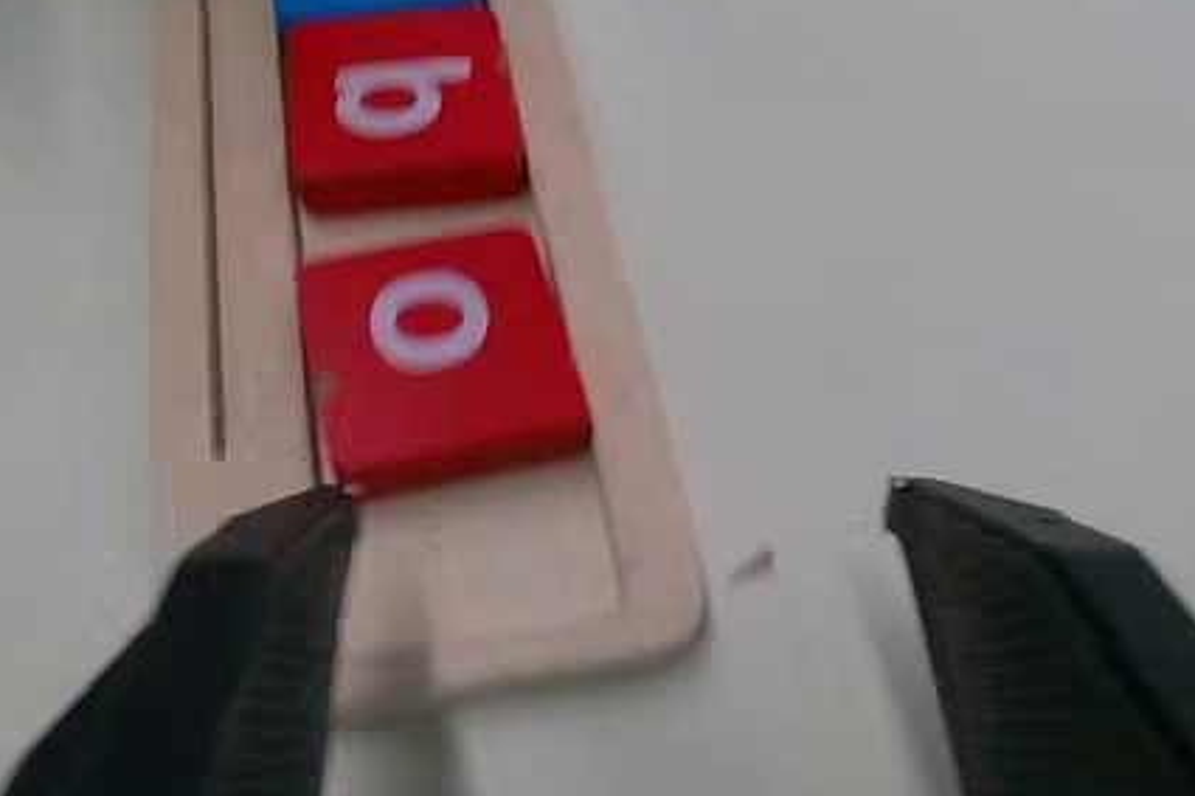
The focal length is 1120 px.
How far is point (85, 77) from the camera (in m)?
0.17
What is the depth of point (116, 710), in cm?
6.8
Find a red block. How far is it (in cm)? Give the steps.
Pixel: (440, 367)
Endpoints: (314, 385), (567, 332)
Size in the image = sqrt((567 - 314)^2 + (385 - 332)^2) = 258 px
Real size: about 3.3 cm
Distance from the camera = focal length * real size / size in the image = 1120 * 3.3 / 258 = 14.3 cm
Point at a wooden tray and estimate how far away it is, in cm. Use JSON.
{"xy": [546, 572], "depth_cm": 13.4}
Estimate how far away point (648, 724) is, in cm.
12.8
